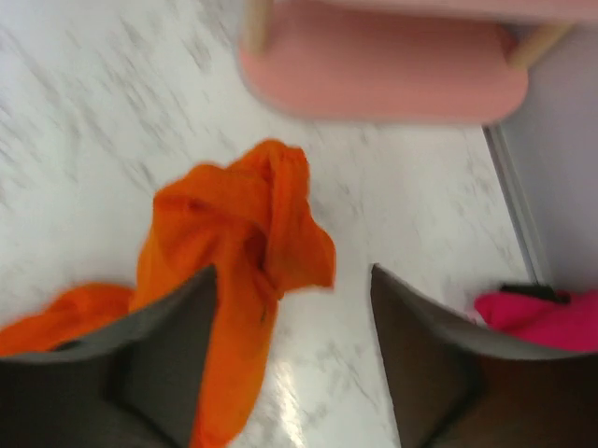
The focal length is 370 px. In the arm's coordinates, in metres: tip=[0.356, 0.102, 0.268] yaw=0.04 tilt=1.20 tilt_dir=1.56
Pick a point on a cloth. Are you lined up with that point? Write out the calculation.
Cloth: pixel (548, 324)
Where the gripper would land, going straight down: (264, 322)
Offset right in the picture ~ 0.266 m
Offset up in the picture ~ -0.008 m
Picture right, in the arm's axes = (cos(yaw), sin(yaw)) = (cos(0.04), sin(0.04)) = (0.999, 0.040)
Picture up, in the arm's axes = (-sin(yaw), cos(yaw)) = (-0.040, 0.999)
Move = offset right * picture right + offset up * picture up = 0.266 * (0.999, 0.040) + (-0.008) * (-0.040, 0.999) = (0.266, 0.003) m
Goal = tip + move = (0.356, 0.102) + (0.266, 0.003) = (0.622, 0.105) m
Length of the move = sqrt(0.266**2 + 0.003**2) = 0.266 m
Lined up (within 0.02 m)? 0.266 >= 0.02, so no
